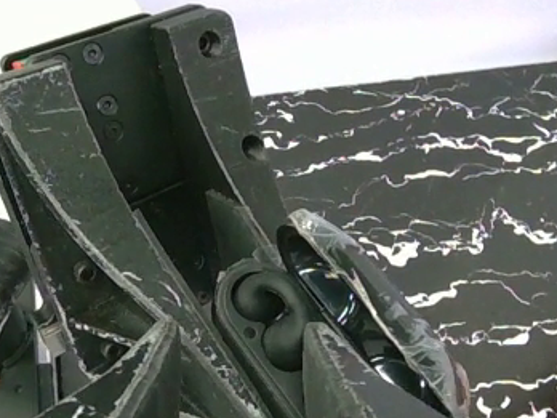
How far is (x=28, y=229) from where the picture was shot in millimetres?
172

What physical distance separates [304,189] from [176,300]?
49.6cm

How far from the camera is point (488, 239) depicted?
633mm

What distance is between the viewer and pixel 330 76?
29.77 inches

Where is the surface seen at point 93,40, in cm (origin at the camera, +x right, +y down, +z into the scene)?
(-5.1, -4.6, 17.3)

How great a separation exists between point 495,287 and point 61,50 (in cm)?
51.6

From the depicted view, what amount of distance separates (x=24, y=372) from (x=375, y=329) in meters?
0.431

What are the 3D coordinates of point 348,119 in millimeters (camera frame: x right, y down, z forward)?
(77, -100, 719)

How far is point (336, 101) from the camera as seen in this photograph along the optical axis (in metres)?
0.737

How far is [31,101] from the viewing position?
0.155 metres

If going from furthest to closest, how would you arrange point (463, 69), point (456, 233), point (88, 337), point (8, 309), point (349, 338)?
point (463, 69), point (456, 233), point (8, 309), point (88, 337), point (349, 338)

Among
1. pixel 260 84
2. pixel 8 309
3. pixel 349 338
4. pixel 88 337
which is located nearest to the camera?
pixel 349 338

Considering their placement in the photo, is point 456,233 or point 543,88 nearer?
point 456,233

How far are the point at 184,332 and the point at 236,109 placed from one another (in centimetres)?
6.8

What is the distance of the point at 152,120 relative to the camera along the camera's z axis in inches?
7.52

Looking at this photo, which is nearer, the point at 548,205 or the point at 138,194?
the point at 138,194

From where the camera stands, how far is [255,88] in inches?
28.90

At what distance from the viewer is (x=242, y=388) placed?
0.511ft

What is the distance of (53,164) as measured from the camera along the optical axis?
0.516 ft

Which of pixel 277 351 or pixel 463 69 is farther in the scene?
pixel 463 69

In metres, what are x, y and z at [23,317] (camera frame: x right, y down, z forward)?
(-0.208, 0.088, 0.494)

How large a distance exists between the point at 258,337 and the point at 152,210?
6.5 centimetres

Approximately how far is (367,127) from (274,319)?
0.578m
